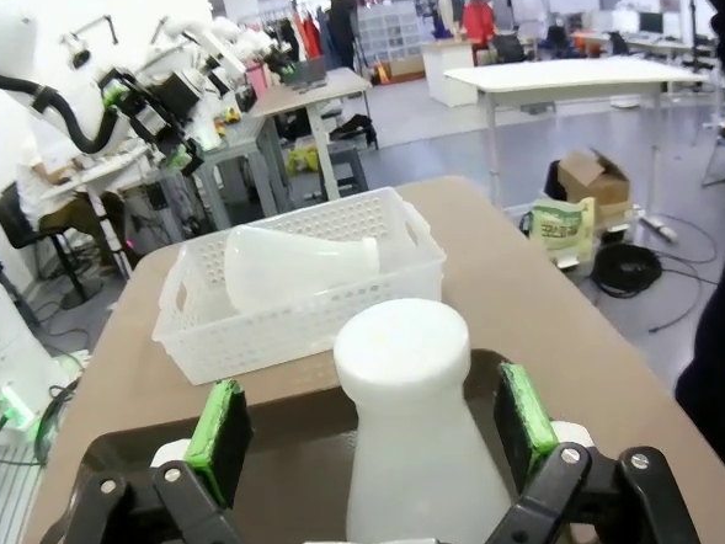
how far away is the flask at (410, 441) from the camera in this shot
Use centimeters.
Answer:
17.1
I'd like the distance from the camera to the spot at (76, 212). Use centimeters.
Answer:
224.1
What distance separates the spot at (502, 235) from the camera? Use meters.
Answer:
0.561
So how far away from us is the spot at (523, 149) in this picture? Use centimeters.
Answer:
335.6
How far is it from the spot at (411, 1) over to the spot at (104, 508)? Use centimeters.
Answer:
686.1
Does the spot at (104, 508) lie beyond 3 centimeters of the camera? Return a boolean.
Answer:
True
